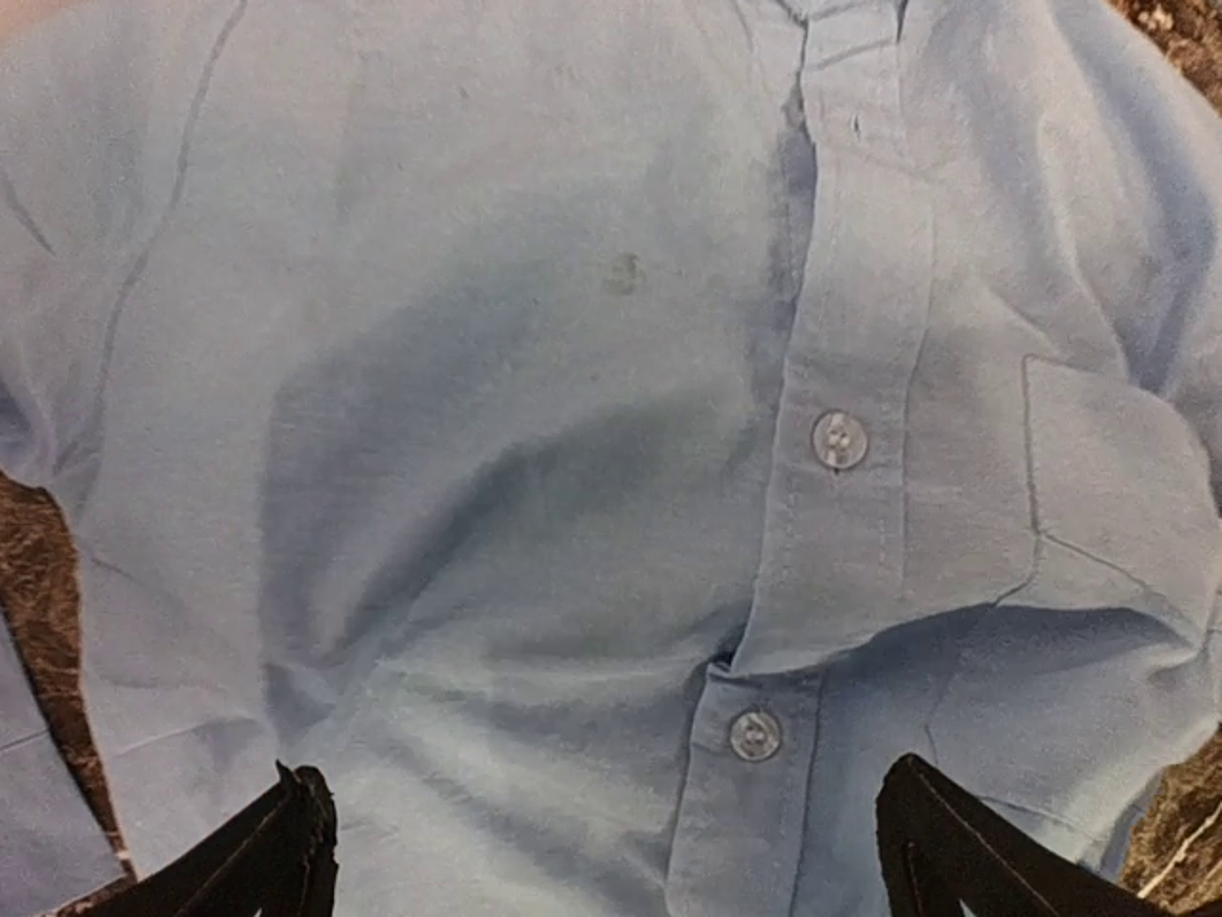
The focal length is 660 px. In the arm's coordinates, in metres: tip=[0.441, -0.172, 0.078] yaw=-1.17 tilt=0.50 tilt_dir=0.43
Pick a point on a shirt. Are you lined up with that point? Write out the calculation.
Shirt: at (480, 480)
Going straight down, the gripper lands at: (611, 710)
Error right in the image ≈ -0.029 m
Error up in the image ≈ 0.054 m
Image right, in the arm's axes = (cos(yaw), sin(yaw)) = (cos(-1.17), sin(-1.17)) = (0.390, -0.921)
Image up, in the arm's axes = (-sin(yaw), cos(yaw)) = (0.921, 0.390)
Move = error right × image right + error up × image up = -0.029 × (0.390, -0.921) + 0.054 × (0.921, 0.390) = (0.038, 0.048) m
New position = tip + move = (0.441, -0.172) + (0.038, 0.048) = (0.479, -0.124) m
Length of the move = √(0.038² + 0.048²) = 0.061 m
Lined up (within 0.02 m)? 0.061 ≥ 0.02, so no
